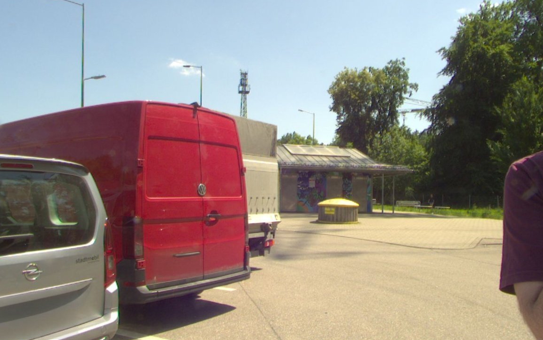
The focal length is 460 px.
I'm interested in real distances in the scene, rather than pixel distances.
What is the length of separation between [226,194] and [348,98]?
5790 cm

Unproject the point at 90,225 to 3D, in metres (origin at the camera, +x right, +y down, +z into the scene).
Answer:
(-1.48, 0.43, 3.78)

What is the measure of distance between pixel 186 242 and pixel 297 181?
24.2 metres

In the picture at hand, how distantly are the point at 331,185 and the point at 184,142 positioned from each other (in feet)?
82.0

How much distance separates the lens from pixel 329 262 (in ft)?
33.9

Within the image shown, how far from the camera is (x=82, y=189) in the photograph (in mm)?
3883

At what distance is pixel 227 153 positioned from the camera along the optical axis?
6.01 meters

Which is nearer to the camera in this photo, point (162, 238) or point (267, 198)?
point (162, 238)

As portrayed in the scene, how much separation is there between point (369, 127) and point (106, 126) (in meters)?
60.9

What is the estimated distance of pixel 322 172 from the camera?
29.7 m

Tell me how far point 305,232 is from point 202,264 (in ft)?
40.9

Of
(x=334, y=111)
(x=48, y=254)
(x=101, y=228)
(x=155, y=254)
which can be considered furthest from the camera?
(x=334, y=111)

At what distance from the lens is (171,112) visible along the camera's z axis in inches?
210

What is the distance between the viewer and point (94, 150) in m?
5.39

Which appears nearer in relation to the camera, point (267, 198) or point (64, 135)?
point (64, 135)

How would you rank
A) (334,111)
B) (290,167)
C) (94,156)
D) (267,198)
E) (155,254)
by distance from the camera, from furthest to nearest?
1. (334,111)
2. (290,167)
3. (267,198)
4. (94,156)
5. (155,254)

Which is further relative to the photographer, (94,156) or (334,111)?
(334,111)

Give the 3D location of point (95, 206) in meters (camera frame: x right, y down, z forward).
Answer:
(-1.50, 0.30, 3.94)

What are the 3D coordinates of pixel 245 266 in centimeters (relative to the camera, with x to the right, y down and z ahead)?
(-35, 124, 610)

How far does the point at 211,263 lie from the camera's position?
5568 mm

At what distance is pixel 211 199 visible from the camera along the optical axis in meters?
5.64

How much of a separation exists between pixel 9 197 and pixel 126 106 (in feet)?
6.91

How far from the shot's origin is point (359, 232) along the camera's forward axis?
17.7 m
